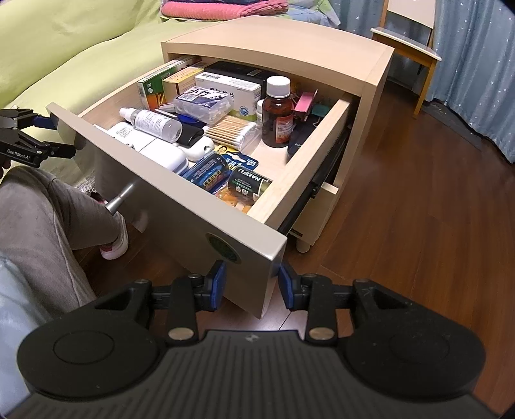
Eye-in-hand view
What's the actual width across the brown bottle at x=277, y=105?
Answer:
around 4.1 centimeters
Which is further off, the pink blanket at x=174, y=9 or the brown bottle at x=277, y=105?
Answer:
the pink blanket
